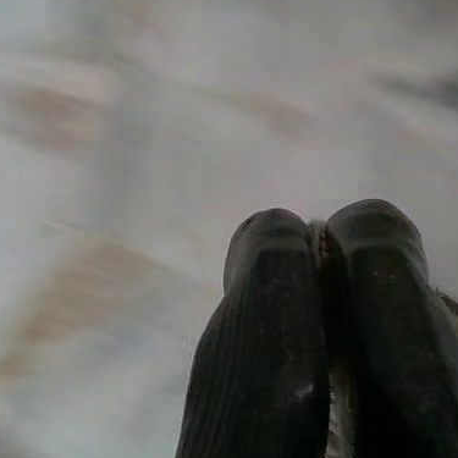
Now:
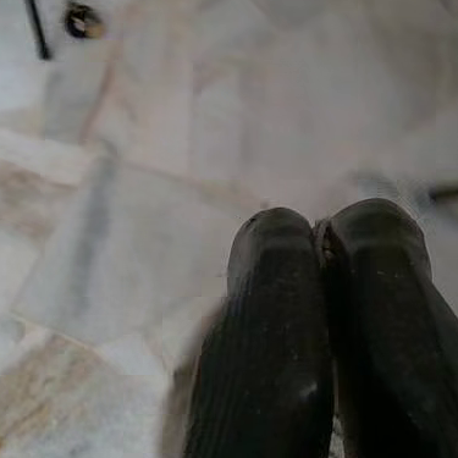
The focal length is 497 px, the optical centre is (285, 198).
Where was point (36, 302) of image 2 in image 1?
[78, 211]
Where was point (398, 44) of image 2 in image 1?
out of view
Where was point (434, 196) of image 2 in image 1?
[452, 94]
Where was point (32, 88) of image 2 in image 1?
[56, 19]
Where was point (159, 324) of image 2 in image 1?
[199, 222]
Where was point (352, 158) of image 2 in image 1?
[373, 65]
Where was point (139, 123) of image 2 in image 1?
[166, 45]
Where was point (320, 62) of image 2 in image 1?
out of view
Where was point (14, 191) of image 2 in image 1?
[48, 113]
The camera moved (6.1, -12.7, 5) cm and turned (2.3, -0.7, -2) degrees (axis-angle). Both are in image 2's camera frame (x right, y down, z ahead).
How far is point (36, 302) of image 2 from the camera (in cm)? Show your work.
Match in image 1: (78, 211)
Lens distortion: small
With the camera's turn undone = (78, 211) rotated by (-2.3, 0.7, 2) degrees = (84, 224)
Disparity in y = 224 − 302 = -78 px
Pixels from centre = 224 − 198 = 26 px
Depth = (focal length × move down − pixels from centre × move ahead) ÷ disparity = (497 × (-12.7) − 26 × 5) ÷ (-78) = (-6311.9 − 130) ÷ (-78) = -6441.9 ÷ (-78) = 82.6 cm
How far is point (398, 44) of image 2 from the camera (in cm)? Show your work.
Match in image 1: out of view, so can't triangulate
Depth ≈ 90.4 cm
